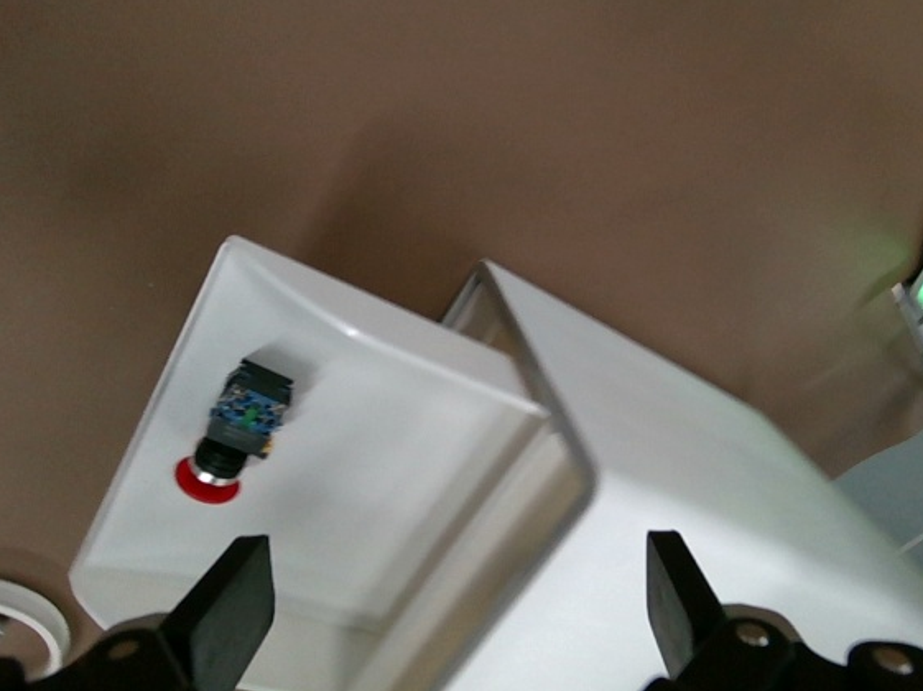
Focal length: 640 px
how far do I still have to push forward to be even with the red button @ (236, 423)
Give it in millimetres.
182 mm
What's the sideways correction so the jaws line up with the red button @ (236, 423) in millimetres?
133 mm to the left
